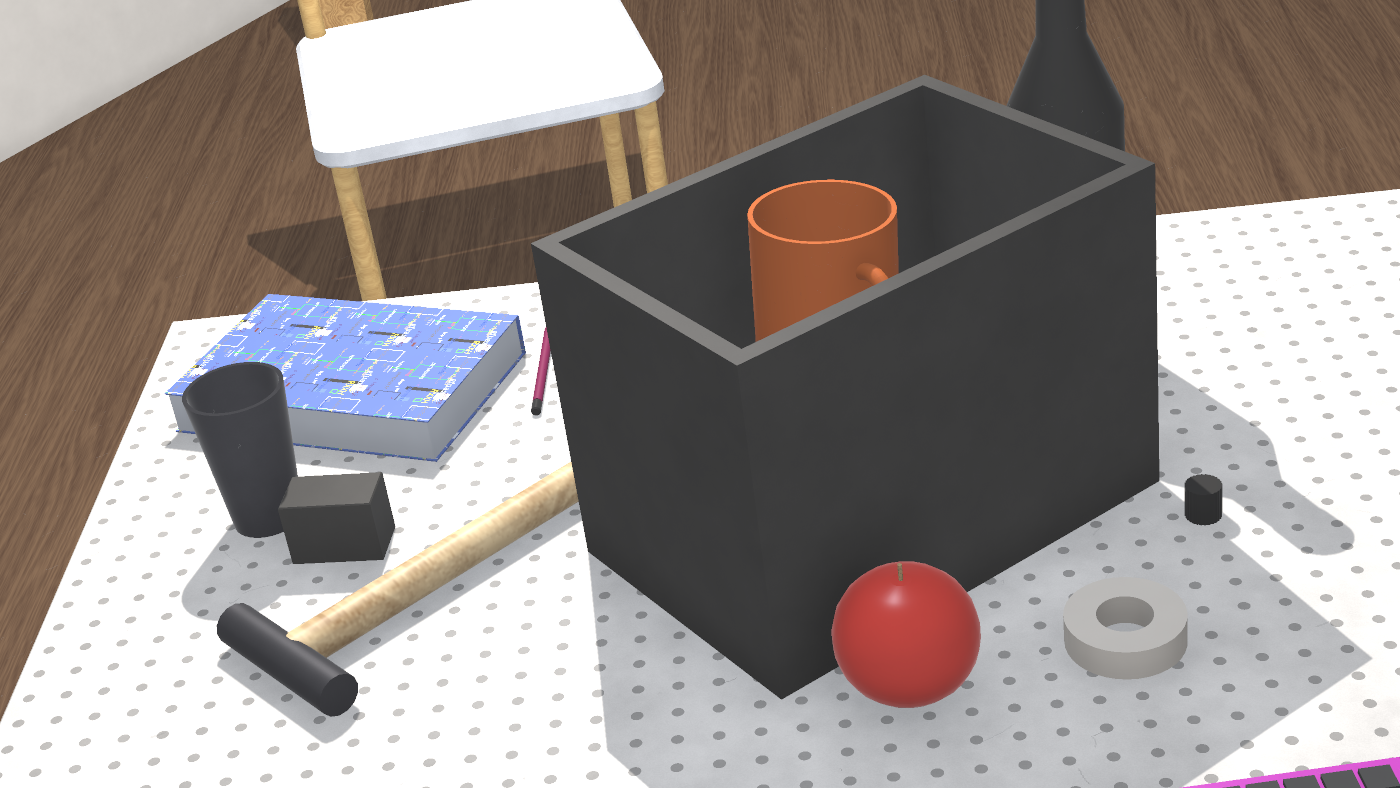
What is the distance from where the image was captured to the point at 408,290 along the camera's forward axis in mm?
3237

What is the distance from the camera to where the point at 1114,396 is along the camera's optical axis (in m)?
1.277

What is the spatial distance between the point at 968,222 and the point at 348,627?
0.466 meters

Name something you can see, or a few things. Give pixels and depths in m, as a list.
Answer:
- box (337, 518): 1.351 m

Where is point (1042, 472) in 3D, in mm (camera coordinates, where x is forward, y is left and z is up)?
(1263, -202, -46)

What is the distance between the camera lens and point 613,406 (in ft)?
4.029

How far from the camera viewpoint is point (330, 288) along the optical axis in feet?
10.745

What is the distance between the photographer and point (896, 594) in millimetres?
1148

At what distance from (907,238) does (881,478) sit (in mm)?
262

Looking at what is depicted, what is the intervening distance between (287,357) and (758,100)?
2225 millimetres

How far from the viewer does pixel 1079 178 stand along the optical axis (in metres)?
1.263

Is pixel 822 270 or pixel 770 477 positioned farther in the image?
pixel 822 270

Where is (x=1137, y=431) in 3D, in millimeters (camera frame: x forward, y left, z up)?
(1303, -267, -23)

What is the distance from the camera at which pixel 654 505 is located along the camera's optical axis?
1.236 m

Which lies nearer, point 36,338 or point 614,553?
point 614,553

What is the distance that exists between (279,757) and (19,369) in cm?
212.5

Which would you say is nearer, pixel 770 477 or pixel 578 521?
pixel 770 477

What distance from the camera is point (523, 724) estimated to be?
121.0 cm
